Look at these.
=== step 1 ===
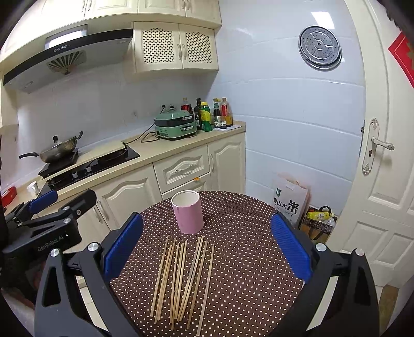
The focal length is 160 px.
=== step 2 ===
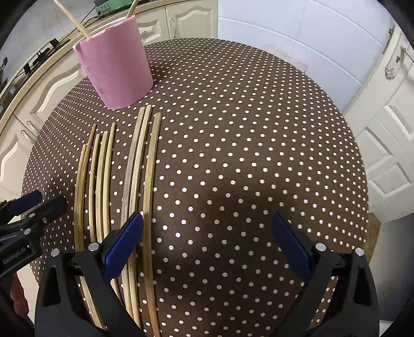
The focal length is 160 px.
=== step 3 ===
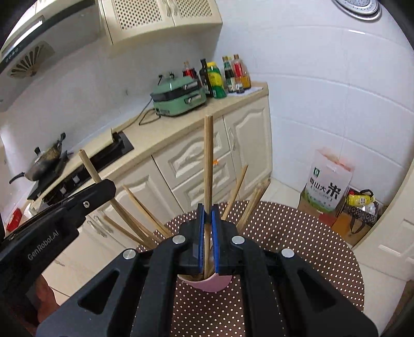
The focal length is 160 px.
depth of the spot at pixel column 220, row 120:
762 millimeters
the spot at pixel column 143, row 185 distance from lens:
658 millimeters
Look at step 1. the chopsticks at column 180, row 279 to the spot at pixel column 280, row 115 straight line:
1069 millimeters
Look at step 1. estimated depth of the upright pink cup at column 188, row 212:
405 millimeters
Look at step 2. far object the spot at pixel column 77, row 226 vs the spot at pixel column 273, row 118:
the spot at pixel column 273, row 118
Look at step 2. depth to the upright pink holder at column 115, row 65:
120 millimeters
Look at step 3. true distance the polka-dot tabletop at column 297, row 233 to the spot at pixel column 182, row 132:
565 millimeters
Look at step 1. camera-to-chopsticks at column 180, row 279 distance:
303 millimeters
